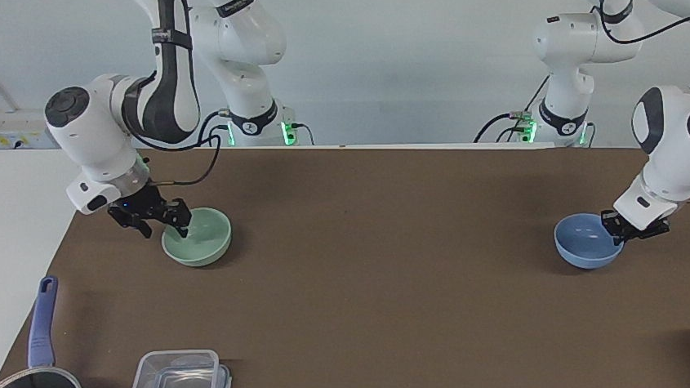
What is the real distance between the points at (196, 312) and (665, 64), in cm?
177.5
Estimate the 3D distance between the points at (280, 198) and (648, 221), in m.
0.762
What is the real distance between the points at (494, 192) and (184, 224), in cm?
67.1
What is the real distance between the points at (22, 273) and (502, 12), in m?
1.487
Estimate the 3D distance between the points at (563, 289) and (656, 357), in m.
0.209
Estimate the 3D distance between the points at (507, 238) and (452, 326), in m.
0.251
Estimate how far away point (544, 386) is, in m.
0.903
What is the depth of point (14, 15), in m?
1.566
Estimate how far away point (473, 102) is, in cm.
192.5
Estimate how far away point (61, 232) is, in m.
1.076
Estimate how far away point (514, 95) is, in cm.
190.9
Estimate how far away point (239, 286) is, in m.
1.011
